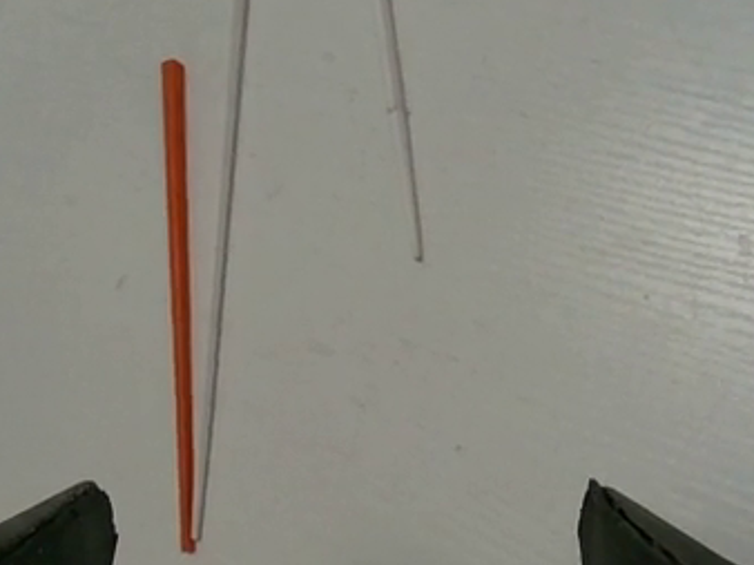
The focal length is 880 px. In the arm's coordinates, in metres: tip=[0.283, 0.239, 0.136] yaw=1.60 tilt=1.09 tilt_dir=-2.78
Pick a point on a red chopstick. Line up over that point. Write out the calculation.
Red chopstick: at (175, 81)
Going straight down, the gripper lands at: (577, 505)
Error right in the picture ≈ -0.153 m
Error up in the picture ≈ 0.160 m
Picture right, in the arm's axes = (cos(yaw), sin(yaw)) = (cos(1.60), sin(1.60)) = (-0.029, 1.000)
Picture up, in the arm's axes = (-sin(yaw), cos(yaw)) = (-1.000, -0.029)
Move = error right × picture right + error up × picture up = -0.153 × (-0.029, 1.000) + 0.160 × (-1.000, -0.029) = (-0.156, -0.158) m
New position = tip + move = (0.283, 0.239) + (-0.156, -0.158) = (0.127, 0.081) m
Length of the move = √((-0.156)² + (-0.158)²) = 0.222 m
Lined up to begin with (within 0.02 m)? 0.222 ≥ 0.02, so no
